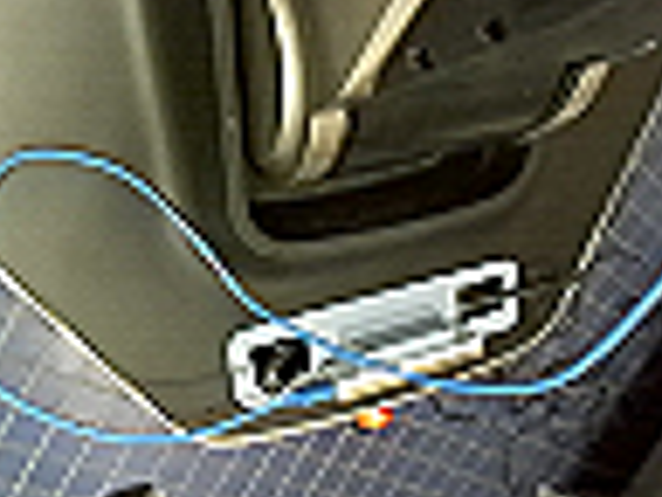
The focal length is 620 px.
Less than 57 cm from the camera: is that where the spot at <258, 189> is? yes
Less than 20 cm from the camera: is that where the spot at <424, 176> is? no
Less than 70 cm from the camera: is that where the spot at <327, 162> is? yes
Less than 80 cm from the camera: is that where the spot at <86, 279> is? yes
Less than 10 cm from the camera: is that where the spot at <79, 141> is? no
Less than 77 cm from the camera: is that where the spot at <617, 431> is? no
